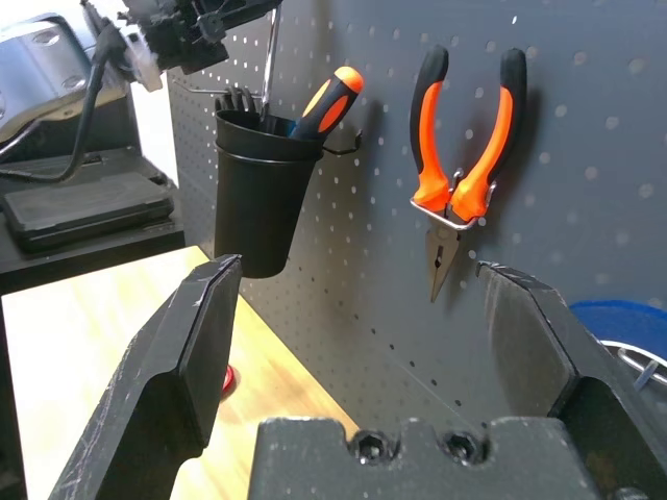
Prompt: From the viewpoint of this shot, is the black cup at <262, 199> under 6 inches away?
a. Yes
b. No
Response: b

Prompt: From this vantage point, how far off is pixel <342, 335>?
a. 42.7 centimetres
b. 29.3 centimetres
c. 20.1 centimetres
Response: a

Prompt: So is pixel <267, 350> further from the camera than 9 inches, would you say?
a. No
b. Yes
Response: b

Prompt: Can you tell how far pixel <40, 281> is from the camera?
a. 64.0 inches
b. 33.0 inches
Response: b

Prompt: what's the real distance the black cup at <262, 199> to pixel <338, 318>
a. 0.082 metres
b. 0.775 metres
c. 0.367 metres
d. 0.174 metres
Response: d

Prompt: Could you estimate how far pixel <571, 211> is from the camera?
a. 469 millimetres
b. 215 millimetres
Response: b

